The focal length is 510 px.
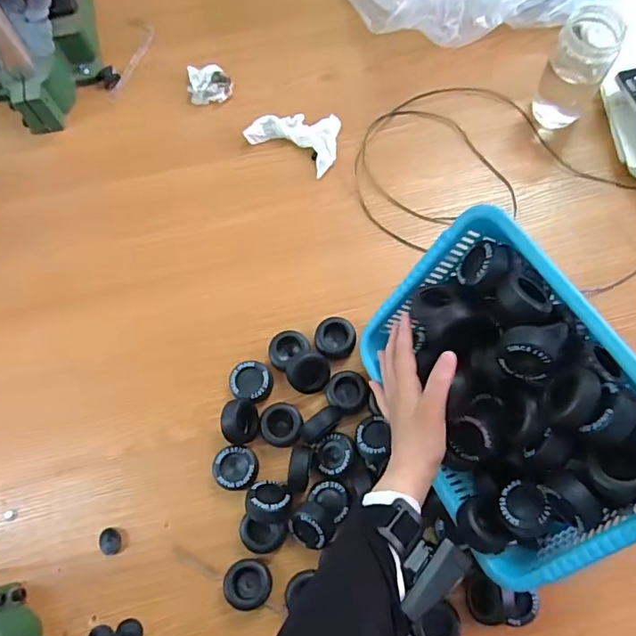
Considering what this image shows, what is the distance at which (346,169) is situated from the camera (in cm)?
73.1

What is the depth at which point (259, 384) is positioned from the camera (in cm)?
61.7

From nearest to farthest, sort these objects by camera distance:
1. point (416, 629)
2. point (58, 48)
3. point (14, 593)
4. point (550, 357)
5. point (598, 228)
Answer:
point (550, 357) → point (416, 629) → point (14, 593) → point (598, 228) → point (58, 48)

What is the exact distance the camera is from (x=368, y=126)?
29.78 inches

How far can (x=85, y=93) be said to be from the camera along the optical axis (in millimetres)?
807

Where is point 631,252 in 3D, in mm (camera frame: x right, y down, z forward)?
(432, -87, 678)

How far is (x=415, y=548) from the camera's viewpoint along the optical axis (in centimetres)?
40.0

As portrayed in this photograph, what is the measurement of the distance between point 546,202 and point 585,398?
41.3 cm

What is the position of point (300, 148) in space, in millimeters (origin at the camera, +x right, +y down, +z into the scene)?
(-20, -237, 746)

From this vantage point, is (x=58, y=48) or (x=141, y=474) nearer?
(x=141, y=474)

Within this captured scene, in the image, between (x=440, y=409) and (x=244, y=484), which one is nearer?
(x=440, y=409)

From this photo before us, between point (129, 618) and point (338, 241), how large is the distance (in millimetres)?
513

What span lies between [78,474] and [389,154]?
22.97 inches

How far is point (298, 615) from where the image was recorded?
1.178 ft

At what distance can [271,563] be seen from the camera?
1.834 feet

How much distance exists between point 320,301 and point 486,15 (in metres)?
0.491

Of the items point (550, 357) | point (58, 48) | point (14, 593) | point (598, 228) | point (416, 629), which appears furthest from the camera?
point (58, 48)

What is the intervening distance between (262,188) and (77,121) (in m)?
0.300

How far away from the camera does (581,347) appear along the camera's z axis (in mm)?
436

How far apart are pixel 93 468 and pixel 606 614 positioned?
601 mm

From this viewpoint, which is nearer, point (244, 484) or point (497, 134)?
point (244, 484)

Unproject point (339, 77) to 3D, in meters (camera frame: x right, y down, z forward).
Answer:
(0.038, -0.361, 0.799)

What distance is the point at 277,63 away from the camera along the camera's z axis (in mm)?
818
